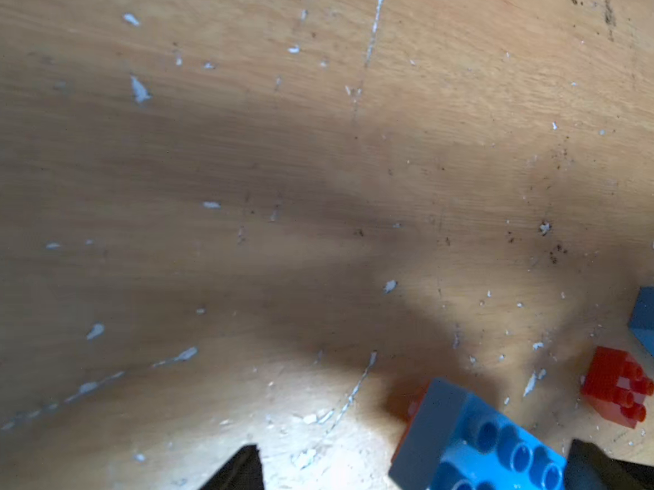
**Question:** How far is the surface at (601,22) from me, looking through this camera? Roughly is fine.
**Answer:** 0.22 metres

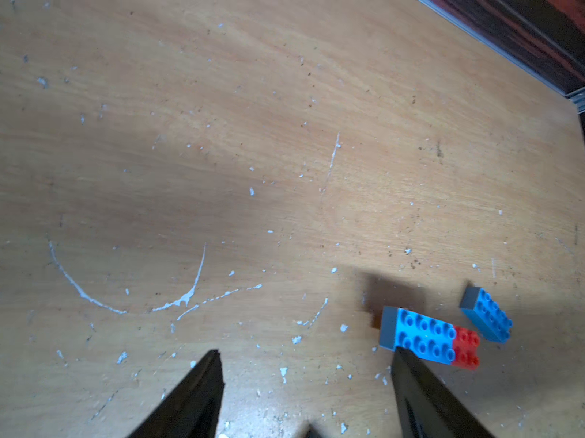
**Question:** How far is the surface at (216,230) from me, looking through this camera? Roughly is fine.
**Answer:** 0.21 metres

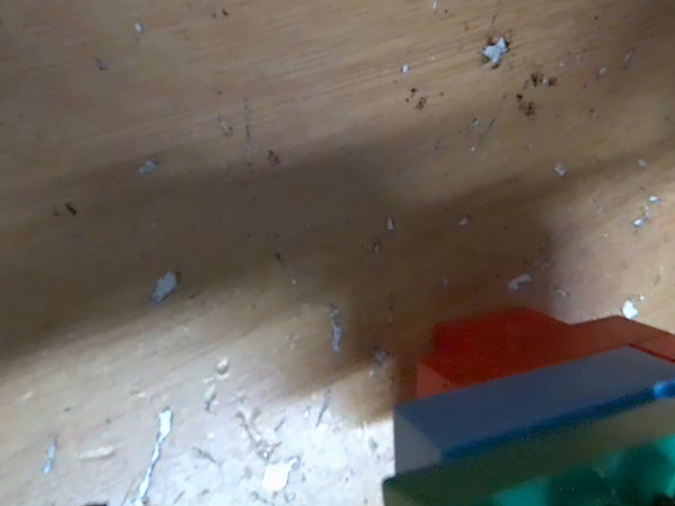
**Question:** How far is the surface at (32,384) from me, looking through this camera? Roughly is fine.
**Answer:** 0.14 metres

